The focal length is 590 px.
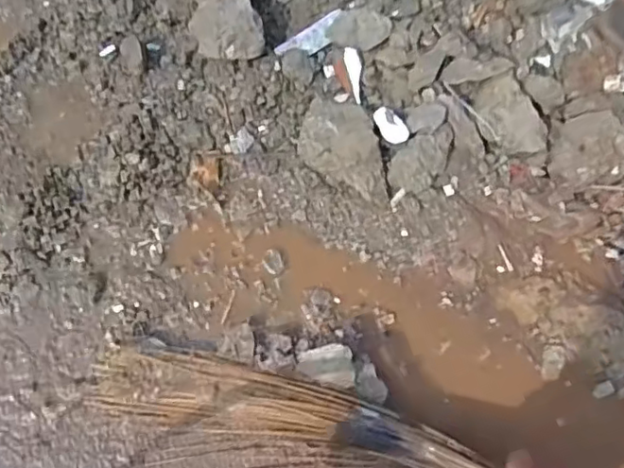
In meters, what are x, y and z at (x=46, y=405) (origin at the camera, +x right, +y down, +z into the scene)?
(-0.278, 0.180, 0.577)

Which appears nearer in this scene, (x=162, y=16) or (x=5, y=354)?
(x=5, y=354)

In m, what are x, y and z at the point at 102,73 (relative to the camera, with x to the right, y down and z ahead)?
(-0.277, -0.212, 0.759)

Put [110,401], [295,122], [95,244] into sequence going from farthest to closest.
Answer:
[295,122]
[95,244]
[110,401]

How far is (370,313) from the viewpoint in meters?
0.679

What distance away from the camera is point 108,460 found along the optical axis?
0.569 m

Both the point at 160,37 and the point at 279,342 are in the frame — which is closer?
the point at 279,342

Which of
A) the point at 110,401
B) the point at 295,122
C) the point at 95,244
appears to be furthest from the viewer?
the point at 295,122

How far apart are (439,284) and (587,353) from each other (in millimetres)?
174

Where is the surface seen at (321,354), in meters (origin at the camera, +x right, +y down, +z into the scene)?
(0.009, 0.125, 0.614)

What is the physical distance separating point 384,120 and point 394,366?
292 millimetres

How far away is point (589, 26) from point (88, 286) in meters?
0.678

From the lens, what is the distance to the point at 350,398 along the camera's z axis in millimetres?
604

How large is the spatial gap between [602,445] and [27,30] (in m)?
0.860

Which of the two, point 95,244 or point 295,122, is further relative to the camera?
point 295,122

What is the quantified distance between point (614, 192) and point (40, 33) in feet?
2.487

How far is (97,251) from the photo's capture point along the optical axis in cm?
65.5

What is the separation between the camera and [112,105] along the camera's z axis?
0.750 meters

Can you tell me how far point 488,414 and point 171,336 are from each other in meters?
0.349

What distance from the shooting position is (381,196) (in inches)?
28.02

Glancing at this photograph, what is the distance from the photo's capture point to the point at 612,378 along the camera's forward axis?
0.687m

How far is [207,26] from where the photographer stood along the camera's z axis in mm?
734

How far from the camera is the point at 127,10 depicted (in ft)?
2.592
